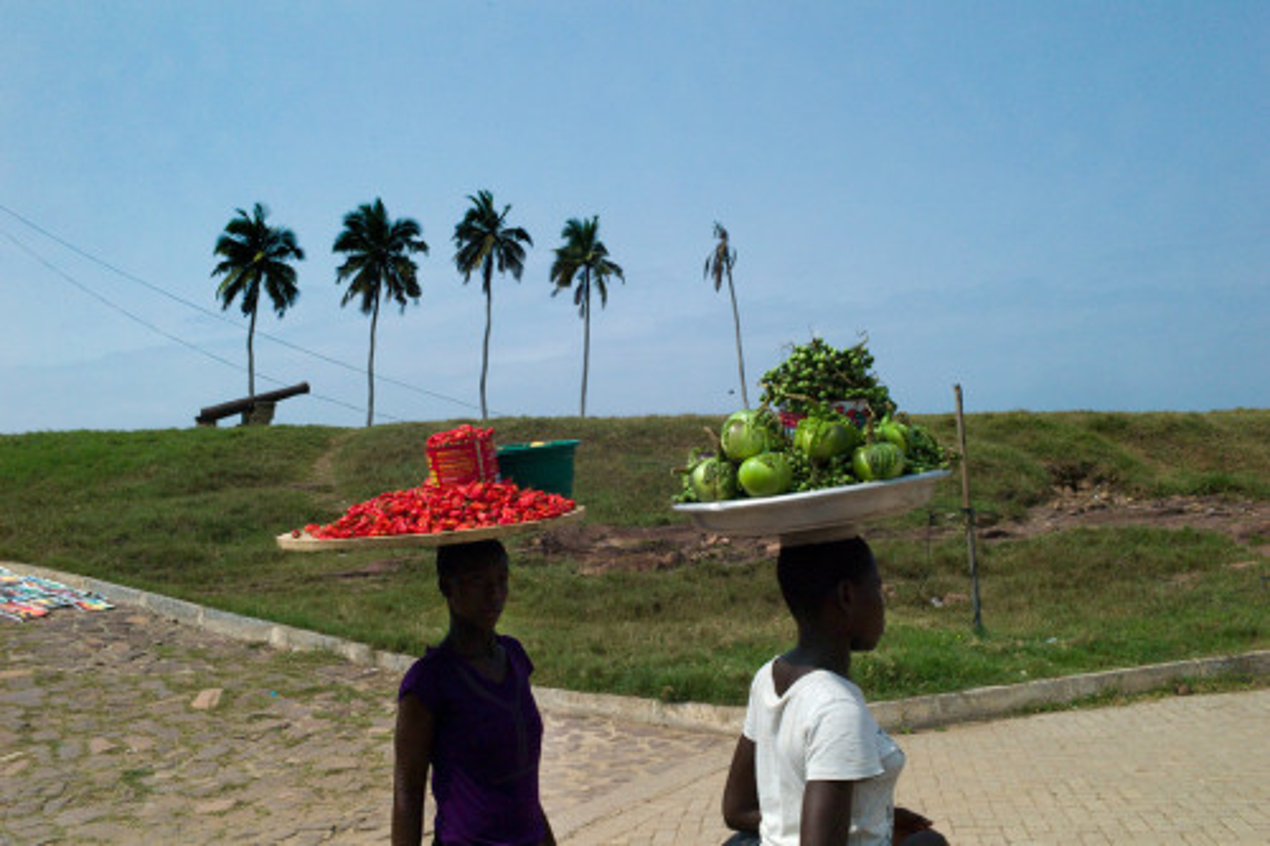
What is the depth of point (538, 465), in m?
4.430
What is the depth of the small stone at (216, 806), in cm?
669.5
